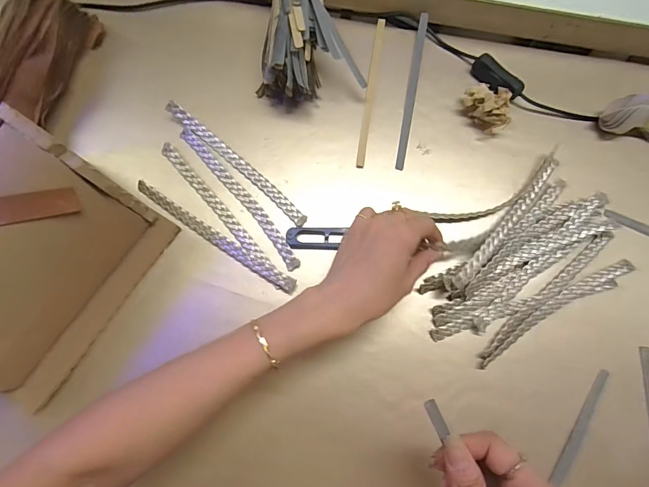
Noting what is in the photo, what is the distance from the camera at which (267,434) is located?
0.324 meters

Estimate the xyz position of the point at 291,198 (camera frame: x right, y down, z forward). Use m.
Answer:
(-0.034, -0.046, 0.385)

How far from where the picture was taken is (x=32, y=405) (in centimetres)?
32.5

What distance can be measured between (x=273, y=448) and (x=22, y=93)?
41.3cm

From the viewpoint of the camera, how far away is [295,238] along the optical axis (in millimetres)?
369

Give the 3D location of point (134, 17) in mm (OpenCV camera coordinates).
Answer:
(-219, -260, 434)

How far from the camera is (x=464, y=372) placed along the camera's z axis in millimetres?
346

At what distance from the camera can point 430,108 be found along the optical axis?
41.4cm

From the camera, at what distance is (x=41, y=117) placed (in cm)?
37.8

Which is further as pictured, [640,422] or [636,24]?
[636,24]

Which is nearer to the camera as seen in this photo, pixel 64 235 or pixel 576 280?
pixel 64 235

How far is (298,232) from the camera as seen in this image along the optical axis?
36.9cm

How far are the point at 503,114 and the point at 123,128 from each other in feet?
1.307

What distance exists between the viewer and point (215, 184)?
1.260 ft

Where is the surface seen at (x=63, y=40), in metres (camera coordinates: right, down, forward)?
(-0.268, -0.208, 0.386)

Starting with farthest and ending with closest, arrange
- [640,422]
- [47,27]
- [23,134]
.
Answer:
[47,27] → [640,422] → [23,134]

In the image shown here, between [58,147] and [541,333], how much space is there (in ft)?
1.463

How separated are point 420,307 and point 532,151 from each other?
213mm

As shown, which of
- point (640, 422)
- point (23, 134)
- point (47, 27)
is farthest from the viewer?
point (47, 27)

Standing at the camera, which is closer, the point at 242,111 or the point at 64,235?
the point at 64,235

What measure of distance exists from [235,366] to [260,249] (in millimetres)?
130

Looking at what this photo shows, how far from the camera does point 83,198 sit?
0.294m

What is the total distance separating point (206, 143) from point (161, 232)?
0.345 ft
